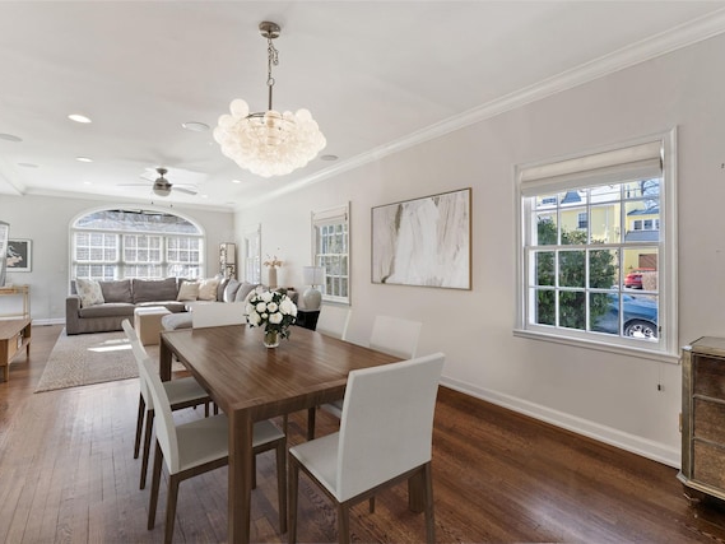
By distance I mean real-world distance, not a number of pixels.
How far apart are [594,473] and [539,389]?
76 cm

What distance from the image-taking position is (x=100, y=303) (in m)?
6.63

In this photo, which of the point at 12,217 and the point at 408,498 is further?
the point at 12,217

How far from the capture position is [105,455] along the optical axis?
93.4 inches

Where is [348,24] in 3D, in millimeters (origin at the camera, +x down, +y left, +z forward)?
(-1455, 83, 2116)

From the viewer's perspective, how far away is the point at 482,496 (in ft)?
6.48

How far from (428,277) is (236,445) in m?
2.76

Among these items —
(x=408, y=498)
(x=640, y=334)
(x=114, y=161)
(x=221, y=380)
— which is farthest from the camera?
(x=114, y=161)

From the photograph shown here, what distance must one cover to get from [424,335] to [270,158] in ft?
7.95

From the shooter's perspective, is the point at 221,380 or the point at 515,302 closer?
the point at 221,380

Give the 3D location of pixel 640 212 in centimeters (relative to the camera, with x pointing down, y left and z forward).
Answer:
(-41, -189, 247)

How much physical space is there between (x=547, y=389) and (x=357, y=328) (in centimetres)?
247

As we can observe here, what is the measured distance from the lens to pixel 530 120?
2.93 metres

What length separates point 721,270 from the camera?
2.08 meters

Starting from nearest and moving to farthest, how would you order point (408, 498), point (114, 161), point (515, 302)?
point (408, 498) < point (515, 302) < point (114, 161)

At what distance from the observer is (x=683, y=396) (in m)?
1.93

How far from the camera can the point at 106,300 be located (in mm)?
6911

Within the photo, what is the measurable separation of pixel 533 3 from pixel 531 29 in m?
0.23

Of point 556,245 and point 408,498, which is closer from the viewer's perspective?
point 408,498

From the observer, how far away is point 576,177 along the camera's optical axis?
2661 mm

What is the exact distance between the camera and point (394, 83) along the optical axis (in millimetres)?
2795

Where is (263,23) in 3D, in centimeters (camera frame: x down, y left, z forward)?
(-144, 58, 208)

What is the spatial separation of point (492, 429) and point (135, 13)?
355 cm
